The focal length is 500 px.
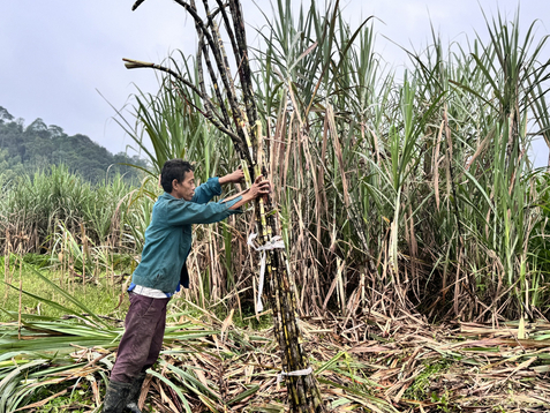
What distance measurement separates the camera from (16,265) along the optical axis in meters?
6.79

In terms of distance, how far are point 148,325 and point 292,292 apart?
26.2 inches

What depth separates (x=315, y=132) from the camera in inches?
138

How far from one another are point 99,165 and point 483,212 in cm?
2715

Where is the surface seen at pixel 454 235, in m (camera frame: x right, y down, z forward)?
(1.19, 0.20, 3.33)

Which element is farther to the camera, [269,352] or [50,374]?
[269,352]

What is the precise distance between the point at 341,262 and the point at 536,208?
56.4 inches

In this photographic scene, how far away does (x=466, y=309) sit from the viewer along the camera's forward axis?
334 cm

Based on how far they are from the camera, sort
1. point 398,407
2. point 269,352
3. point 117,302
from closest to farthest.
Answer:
point 398,407, point 269,352, point 117,302

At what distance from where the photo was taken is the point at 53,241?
8295 mm

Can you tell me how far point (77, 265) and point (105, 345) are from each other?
3.99 metres

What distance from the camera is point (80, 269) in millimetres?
6254

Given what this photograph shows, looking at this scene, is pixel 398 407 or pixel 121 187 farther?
pixel 121 187

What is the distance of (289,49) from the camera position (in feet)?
10.4

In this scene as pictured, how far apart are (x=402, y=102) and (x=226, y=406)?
2.38 m

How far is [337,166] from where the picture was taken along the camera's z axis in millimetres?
3256

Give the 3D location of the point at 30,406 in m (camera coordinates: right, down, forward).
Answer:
(-1.06, 0.87, 2.12)

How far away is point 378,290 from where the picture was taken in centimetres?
326

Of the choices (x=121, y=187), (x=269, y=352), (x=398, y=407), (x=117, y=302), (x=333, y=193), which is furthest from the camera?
(x=121, y=187)

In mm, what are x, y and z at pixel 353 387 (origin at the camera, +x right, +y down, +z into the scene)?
(365, 843, 2325)

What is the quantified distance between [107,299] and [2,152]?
31.9 m

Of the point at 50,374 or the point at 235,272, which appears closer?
the point at 50,374

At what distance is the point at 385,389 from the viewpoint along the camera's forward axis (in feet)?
7.70
